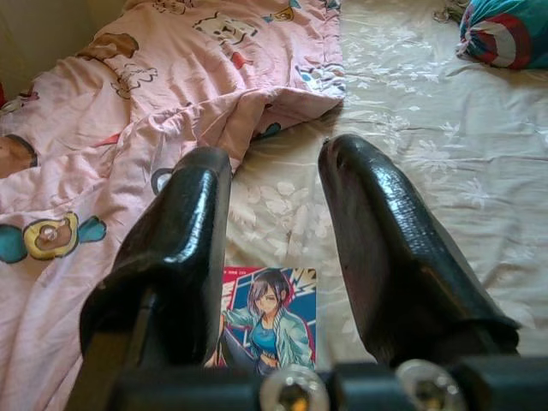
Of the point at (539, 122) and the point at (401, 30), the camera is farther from the point at (401, 30).
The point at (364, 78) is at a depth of 82cm.
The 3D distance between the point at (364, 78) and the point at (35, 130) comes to 69cm.
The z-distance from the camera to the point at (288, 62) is 82cm.
